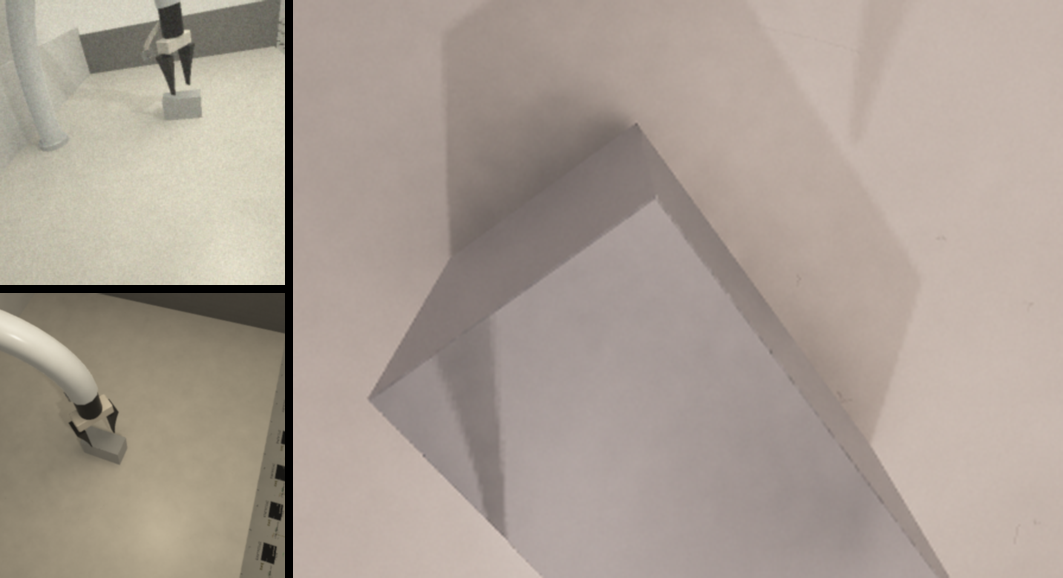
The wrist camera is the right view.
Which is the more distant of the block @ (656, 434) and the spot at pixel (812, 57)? the spot at pixel (812, 57)
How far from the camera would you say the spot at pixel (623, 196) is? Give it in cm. 12.4 cm
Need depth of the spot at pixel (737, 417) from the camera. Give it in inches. 5.0 in
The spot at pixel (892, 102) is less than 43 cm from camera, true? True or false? true
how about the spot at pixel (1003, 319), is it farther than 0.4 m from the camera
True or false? false
